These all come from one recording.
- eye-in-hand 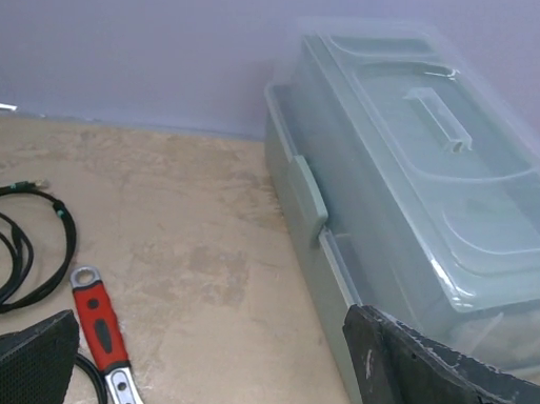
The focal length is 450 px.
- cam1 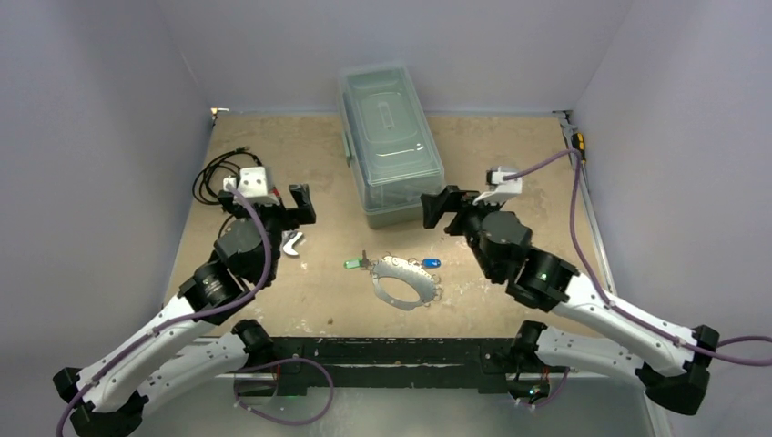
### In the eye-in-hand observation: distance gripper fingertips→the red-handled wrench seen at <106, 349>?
The straight-line distance between the gripper tips and the red-handled wrench seen at <106, 349> is 33.7 cm.

